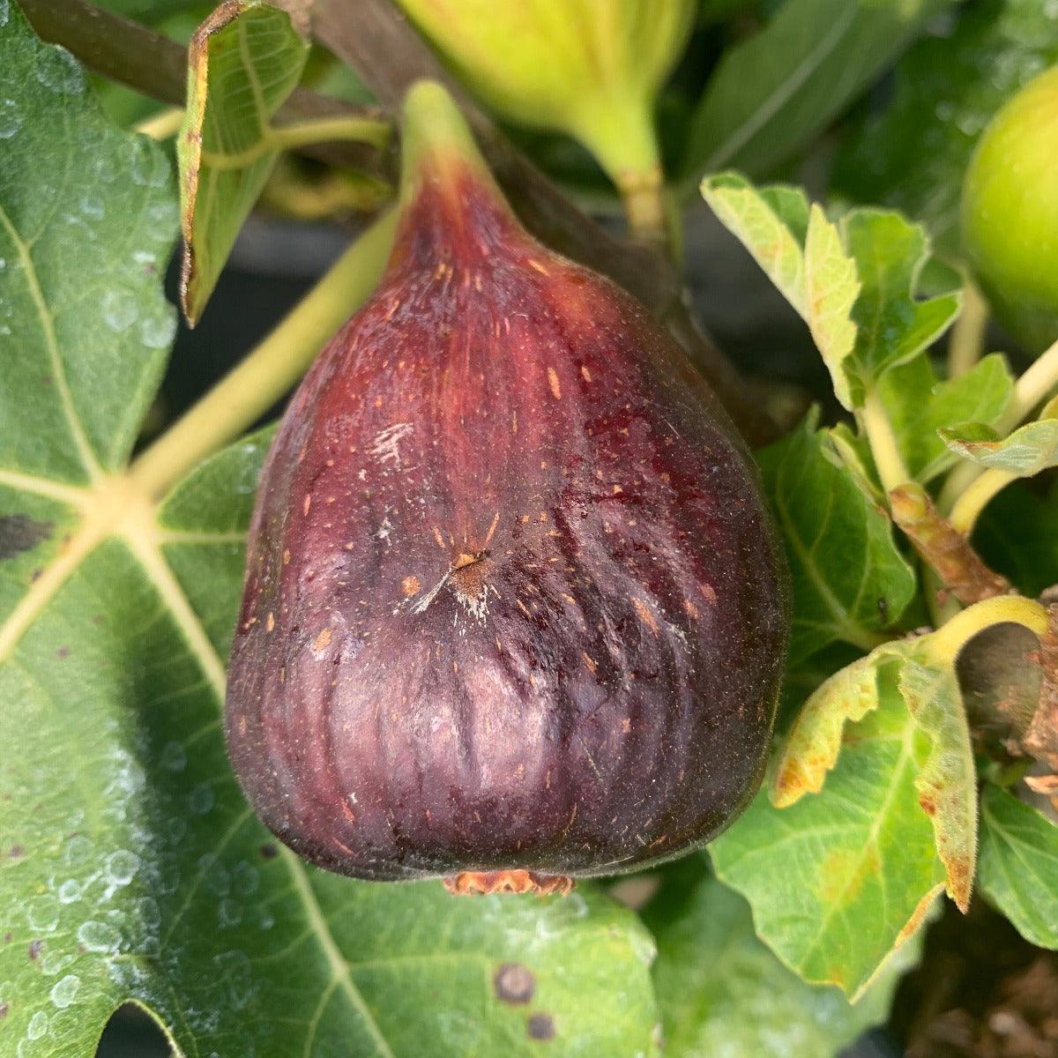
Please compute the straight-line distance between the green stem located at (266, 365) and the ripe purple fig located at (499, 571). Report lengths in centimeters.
4.6 cm.

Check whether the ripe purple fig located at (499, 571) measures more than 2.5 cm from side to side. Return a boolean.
True

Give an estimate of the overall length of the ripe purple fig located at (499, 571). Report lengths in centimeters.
6.0 cm.

